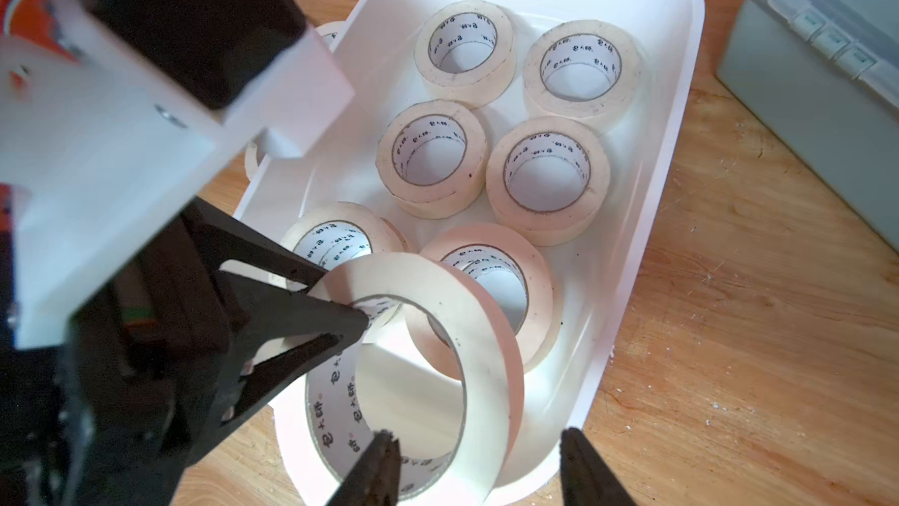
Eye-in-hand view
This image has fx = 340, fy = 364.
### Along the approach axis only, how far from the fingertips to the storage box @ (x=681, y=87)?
Roughly 0.231 metres.

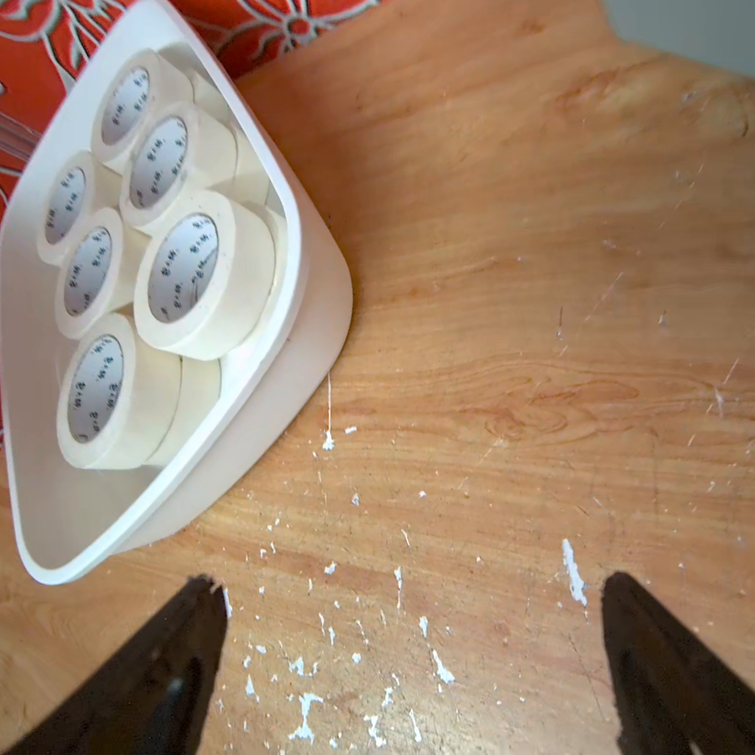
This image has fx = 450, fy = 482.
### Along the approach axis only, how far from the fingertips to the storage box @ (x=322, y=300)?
Roughly 0.202 metres.

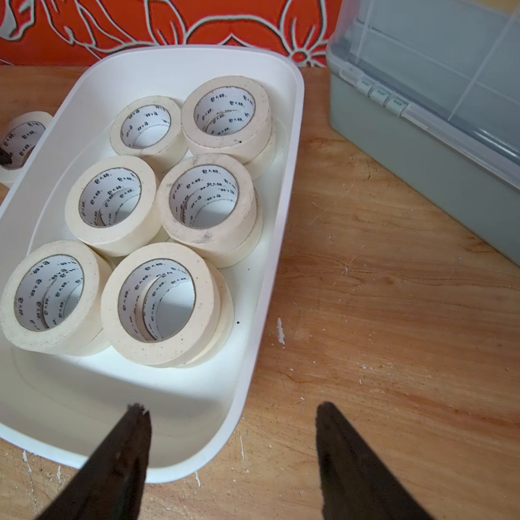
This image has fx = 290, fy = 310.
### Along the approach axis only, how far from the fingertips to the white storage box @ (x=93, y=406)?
Roughly 0.152 metres.

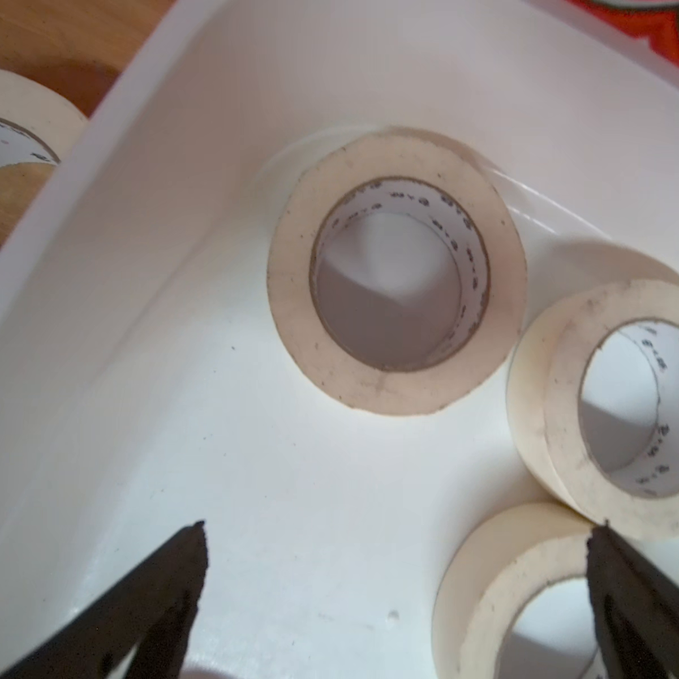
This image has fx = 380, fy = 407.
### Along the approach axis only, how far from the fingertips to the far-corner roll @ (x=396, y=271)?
Roughly 0.131 metres.

